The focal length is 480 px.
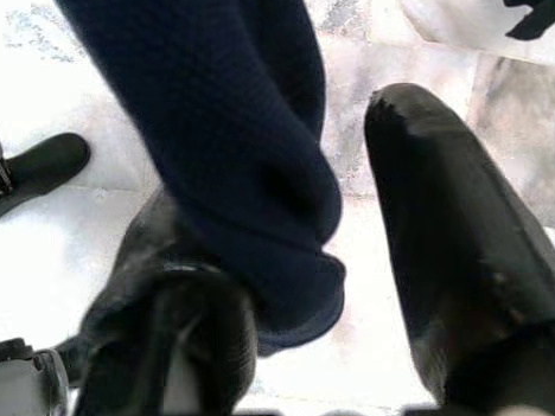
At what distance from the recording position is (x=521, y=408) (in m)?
0.070

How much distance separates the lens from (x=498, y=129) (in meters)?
0.800

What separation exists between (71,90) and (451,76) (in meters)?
0.624

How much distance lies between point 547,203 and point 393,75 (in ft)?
1.133

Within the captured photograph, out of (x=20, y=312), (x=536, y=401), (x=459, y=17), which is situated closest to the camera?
(x=536, y=401)

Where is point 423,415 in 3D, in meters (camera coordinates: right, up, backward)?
(0.019, -0.027, -0.064)

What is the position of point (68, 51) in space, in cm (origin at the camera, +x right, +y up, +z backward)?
(-32.7, 24.6, -76.2)

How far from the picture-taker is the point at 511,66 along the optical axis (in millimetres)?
819

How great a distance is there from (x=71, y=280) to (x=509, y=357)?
696mm

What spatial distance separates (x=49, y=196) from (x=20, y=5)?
322mm

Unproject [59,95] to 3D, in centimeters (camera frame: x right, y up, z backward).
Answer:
(-33.2, 17.4, -75.1)

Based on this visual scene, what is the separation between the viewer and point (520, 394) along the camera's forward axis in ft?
0.241

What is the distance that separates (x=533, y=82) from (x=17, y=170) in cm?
84.2

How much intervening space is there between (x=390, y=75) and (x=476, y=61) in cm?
16.5

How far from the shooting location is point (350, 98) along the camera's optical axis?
786 mm

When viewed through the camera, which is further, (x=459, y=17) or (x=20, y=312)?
(x=459, y=17)

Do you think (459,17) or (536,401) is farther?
(459,17)

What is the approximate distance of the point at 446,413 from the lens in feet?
0.209

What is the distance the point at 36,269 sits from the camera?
688 millimetres

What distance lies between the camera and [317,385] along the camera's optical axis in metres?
0.728

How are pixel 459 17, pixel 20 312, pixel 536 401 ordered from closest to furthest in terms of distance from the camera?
pixel 536 401 → pixel 20 312 → pixel 459 17

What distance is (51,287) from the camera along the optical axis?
68.6 cm

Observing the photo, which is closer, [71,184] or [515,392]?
[515,392]
